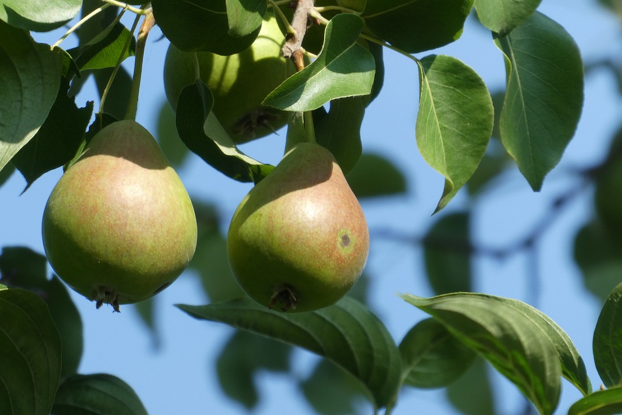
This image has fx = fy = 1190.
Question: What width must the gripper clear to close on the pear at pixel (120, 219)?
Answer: Something like 5.2 centimeters.

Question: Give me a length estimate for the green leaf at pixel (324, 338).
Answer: About 10.1 centimeters, I think.

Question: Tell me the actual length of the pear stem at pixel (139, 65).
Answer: Best guess, 4.0 centimeters.

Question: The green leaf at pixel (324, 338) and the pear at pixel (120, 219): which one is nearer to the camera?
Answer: Going with the pear.

